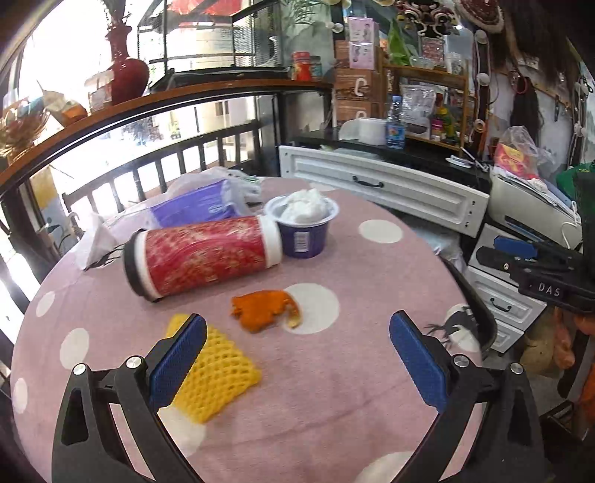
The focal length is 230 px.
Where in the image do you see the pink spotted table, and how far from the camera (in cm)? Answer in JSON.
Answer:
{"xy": [335, 389], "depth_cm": 16.2}

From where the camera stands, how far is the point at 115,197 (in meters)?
0.85

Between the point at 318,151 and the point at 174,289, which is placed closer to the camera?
the point at 174,289

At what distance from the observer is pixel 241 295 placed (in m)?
0.25

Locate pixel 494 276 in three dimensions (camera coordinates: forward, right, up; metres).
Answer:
(0.594, 0.704, -0.098)

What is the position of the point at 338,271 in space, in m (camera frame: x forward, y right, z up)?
(0.277, 0.050, -0.027)

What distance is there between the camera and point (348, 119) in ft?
3.04

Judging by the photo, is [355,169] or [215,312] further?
[355,169]

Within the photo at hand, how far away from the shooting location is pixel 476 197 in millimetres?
492

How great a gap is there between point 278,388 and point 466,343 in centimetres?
19.3

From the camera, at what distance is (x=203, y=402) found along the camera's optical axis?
0.466 ft

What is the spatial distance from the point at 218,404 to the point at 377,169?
71.4 cm

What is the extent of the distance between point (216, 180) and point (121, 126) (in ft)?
2.36

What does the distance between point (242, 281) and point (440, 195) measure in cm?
61.1

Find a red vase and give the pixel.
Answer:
[124, 71]

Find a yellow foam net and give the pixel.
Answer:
[219, 376]

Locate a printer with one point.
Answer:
(531,211)

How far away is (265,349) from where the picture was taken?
0.20 m

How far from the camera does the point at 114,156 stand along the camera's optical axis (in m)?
0.81

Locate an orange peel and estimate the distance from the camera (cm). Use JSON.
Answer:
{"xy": [263, 309], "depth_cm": 21.1}

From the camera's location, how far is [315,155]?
77.8 cm

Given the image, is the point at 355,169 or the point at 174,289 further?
the point at 355,169
